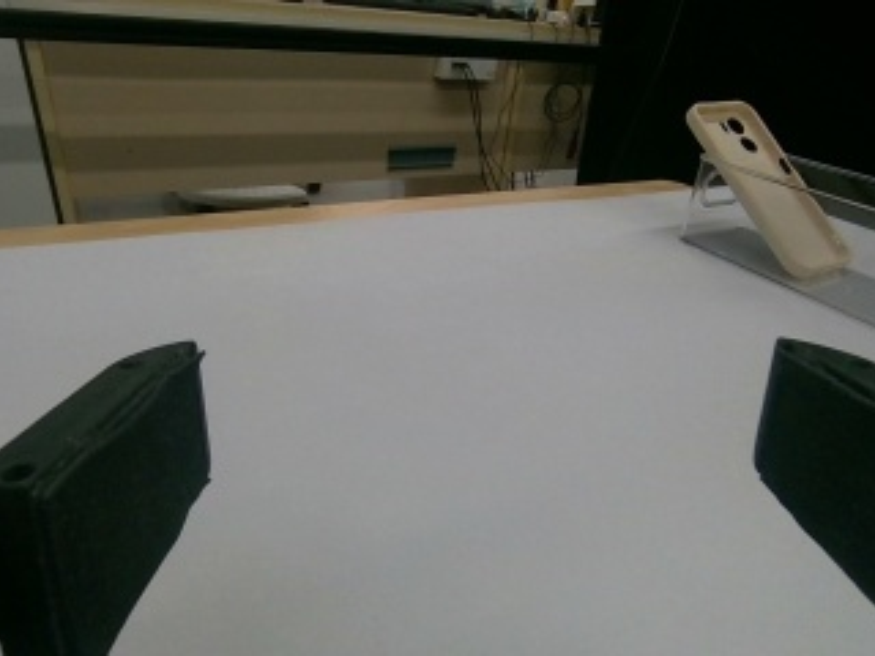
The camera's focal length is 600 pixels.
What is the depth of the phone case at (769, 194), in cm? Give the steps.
Physical span ≈ 17.5 cm
Opposite edges: (706, 102), (826, 275)
Span in the image = √((826 − 706)² + (275 − 102)²) = 211 px
Distance = focal length × physical span / span in the image = 600 × 17.5 / 211 = 49.8 cm
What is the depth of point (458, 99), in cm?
164.3
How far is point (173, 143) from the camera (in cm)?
137.3
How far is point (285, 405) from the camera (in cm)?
27.0
